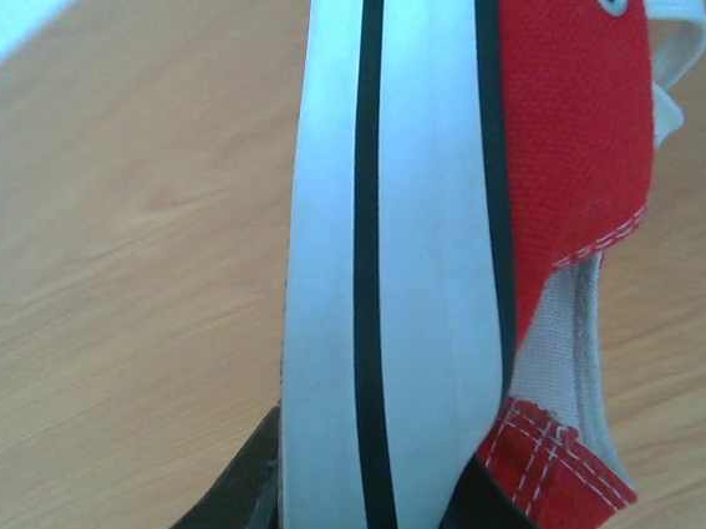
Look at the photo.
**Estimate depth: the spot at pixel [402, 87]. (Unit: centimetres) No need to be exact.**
6 centimeters

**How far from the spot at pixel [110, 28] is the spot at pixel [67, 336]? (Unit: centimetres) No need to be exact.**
21 centimeters

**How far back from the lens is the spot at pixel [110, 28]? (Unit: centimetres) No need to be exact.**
33 centimeters

